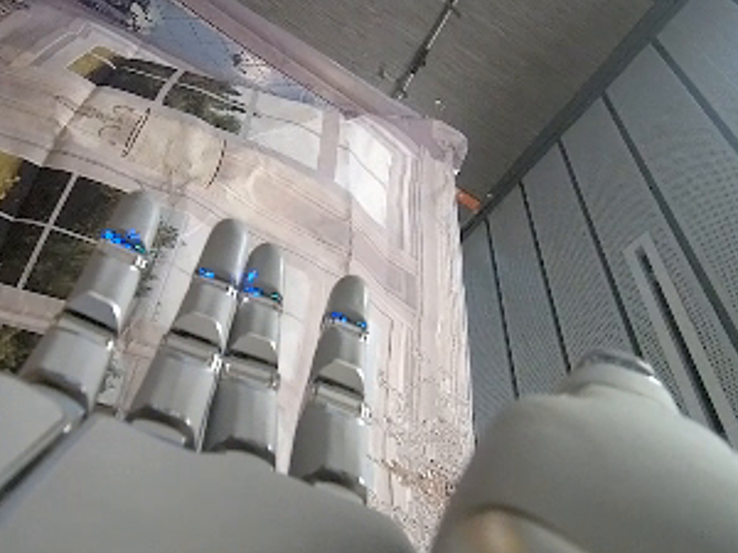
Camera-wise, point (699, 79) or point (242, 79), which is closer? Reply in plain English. Should be point (242, 79).
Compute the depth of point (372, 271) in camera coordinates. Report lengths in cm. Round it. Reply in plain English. Somewhere near 78 centimetres.
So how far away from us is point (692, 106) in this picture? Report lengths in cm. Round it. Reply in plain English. The camera is 184 centimetres from point (692, 106).
